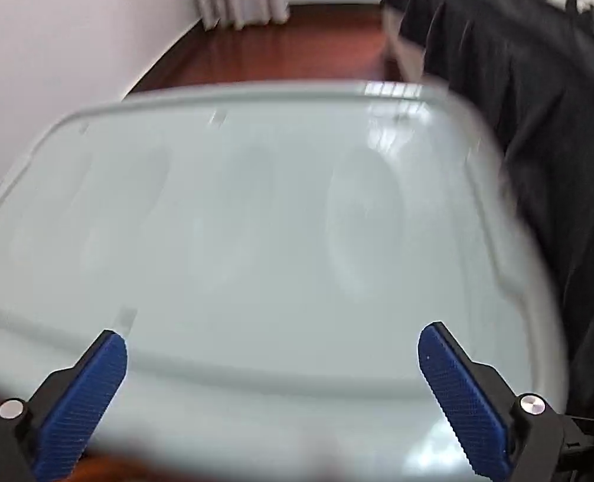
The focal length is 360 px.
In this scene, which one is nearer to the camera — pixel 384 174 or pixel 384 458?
pixel 384 458

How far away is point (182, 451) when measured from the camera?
185 mm

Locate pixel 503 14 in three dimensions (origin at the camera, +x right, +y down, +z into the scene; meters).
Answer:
(0.248, -0.260, 0.314)

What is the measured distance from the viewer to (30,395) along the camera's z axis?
0.655ft

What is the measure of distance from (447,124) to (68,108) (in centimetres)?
96.9

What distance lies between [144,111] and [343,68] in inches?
42.10

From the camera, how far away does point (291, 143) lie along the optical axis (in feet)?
1.26

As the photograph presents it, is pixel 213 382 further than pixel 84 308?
No

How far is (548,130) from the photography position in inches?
10.09

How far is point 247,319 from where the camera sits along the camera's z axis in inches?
9.81

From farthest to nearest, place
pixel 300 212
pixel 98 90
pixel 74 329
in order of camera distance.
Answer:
pixel 98 90 → pixel 300 212 → pixel 74 329

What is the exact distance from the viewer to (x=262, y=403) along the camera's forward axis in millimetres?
208

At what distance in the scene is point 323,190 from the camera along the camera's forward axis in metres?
0.33

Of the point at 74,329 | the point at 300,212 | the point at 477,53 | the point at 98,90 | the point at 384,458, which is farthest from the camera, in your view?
the point at 98,90

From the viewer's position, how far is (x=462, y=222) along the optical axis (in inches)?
11.59

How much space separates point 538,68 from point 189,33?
5.794ft

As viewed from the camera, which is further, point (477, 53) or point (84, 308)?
point (477, 53)

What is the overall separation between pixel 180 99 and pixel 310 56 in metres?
1.14

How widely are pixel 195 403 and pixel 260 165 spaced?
239 mm

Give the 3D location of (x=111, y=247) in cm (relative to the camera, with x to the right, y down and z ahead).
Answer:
(-16.8, 0.7, 30.2)

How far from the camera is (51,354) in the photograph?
0.23 metres

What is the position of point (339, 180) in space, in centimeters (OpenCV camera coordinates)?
(4.0, -5.7, 34.0)

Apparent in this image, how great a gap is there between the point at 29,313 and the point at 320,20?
2013mm
